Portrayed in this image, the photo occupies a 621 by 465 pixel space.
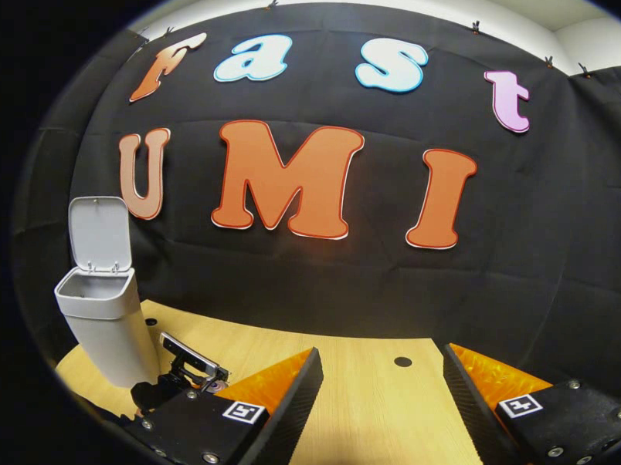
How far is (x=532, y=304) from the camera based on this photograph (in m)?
0.55

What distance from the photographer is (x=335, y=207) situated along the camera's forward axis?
1.916ft

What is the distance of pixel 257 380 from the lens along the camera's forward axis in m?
0.10

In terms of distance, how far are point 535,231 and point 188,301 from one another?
1.15 meters

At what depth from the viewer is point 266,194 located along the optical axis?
1.925 ft

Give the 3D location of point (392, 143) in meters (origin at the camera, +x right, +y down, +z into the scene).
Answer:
(0.186, -0.246, 0.536)

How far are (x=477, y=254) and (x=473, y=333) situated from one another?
0.34 m

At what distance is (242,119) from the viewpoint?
1.817ft

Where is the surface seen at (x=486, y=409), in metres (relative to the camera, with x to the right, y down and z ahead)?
(0.060, 0.079, 0.052)

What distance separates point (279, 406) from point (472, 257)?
68.9 centimetres

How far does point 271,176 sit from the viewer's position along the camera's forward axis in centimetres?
57.4

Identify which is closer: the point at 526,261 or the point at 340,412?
the point at 340,412

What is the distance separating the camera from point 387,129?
0.53 meters

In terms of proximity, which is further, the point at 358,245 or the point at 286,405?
the point at 358,245

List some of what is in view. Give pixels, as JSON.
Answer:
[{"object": "bin", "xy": [106, 328]}]

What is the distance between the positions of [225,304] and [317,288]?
0.31 metres

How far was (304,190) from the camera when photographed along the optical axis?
1.899 feet

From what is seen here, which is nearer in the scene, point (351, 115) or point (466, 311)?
point (351, 115)
